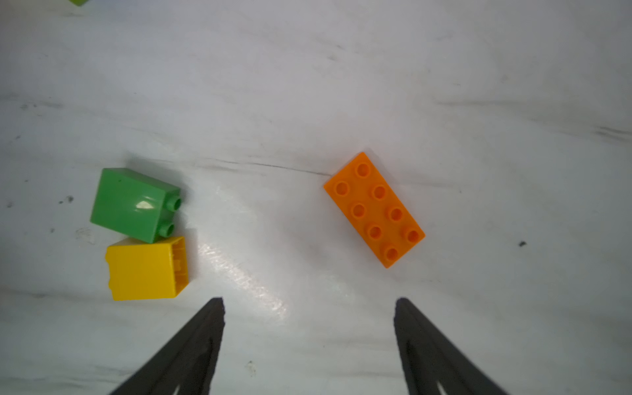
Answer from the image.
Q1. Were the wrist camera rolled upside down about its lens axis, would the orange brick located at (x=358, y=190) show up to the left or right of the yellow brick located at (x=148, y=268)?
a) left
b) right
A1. a

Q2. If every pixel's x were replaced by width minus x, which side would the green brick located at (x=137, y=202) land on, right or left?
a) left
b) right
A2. b

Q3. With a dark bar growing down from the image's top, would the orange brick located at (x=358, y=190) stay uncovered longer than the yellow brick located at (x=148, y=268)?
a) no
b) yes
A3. a

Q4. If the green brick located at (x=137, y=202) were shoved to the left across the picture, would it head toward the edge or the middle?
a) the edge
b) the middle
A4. a

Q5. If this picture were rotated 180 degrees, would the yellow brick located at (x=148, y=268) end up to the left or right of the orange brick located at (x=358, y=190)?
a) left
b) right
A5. b

